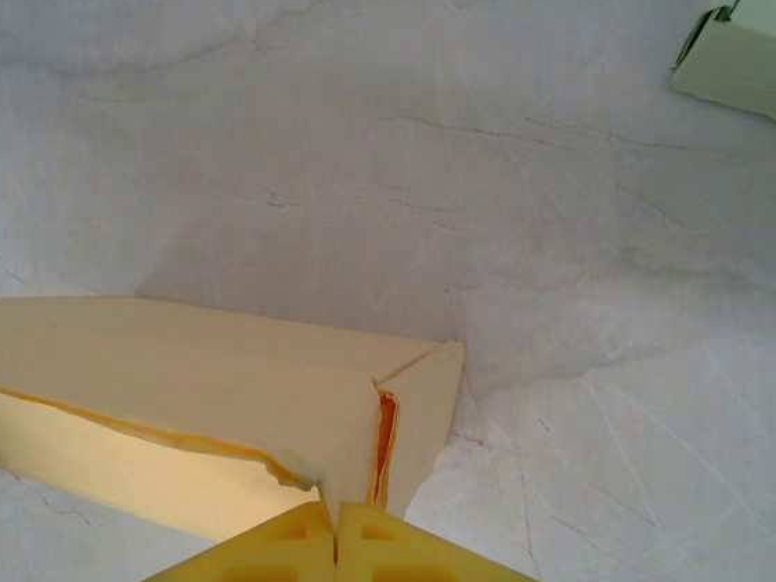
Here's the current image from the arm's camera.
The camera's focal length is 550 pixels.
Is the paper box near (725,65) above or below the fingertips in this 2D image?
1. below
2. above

2

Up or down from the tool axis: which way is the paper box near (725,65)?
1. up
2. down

1

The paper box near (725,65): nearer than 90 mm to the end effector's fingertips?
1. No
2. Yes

1

